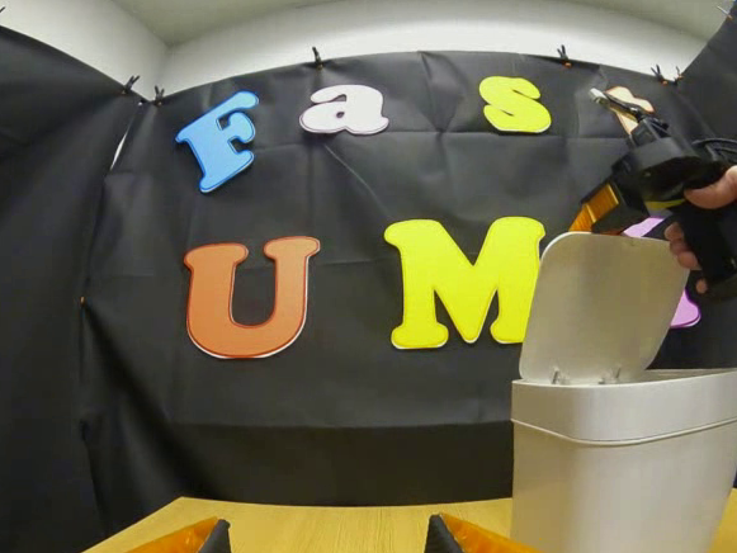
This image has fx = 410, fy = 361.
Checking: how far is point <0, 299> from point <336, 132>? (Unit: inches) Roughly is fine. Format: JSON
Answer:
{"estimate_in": 35}
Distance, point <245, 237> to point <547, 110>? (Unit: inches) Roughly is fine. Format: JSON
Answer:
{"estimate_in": 37}
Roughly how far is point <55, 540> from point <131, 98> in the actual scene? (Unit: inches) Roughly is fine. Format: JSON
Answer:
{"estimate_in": 53}
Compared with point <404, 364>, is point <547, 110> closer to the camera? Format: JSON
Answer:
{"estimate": false}
